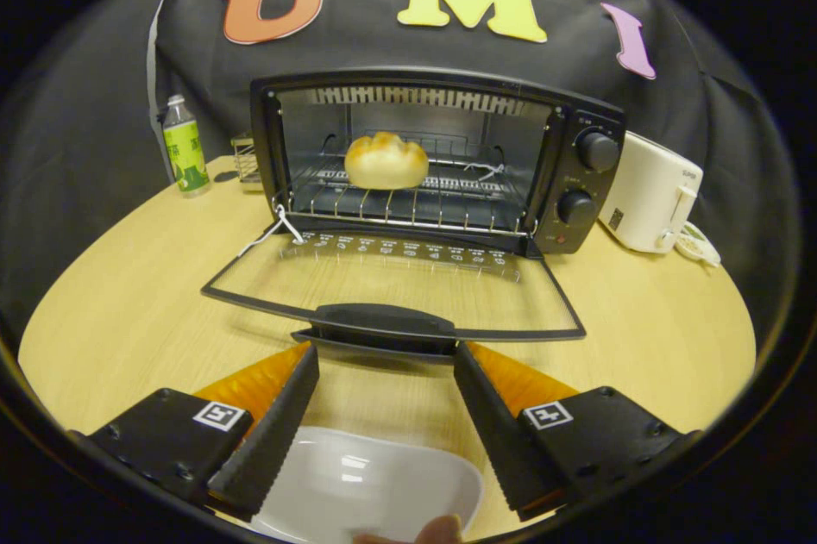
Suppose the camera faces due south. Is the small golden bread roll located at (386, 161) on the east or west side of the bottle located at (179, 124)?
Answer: West
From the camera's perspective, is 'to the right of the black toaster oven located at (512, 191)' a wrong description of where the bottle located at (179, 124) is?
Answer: Yes
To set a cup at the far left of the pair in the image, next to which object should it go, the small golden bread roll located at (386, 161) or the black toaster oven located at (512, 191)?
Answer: The small golden bread roll
